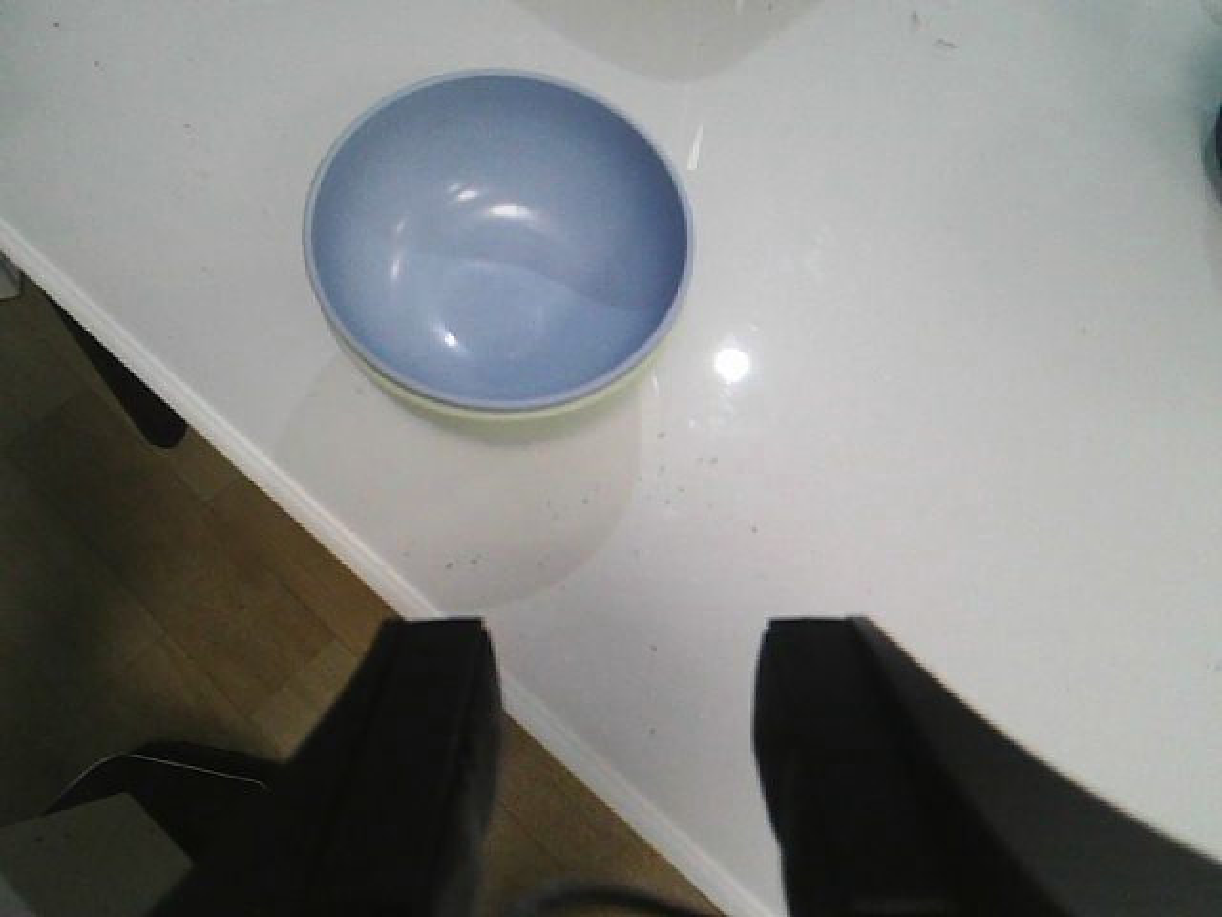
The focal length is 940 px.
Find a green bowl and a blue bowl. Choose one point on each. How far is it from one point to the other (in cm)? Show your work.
Green bowl: at (501, 405), depth ≈ 30.7 cm
Blue bowl: at (499, 237), depth ≈ 38.5 cm
Difference across the image ≈ 7.2 cm
Depth difference = 38.5 - 30.7 = 7.8 cm
Total distance = sqrt(difference across the image^2 + depth difference^2) = sqrt(7.2^2 + 7.8^2) = 10.6 cm
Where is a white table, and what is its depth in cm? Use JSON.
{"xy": [917, 344], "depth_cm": 40.0}
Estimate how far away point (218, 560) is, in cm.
121.9
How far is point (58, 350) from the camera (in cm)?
134.7
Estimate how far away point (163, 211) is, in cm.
41.1
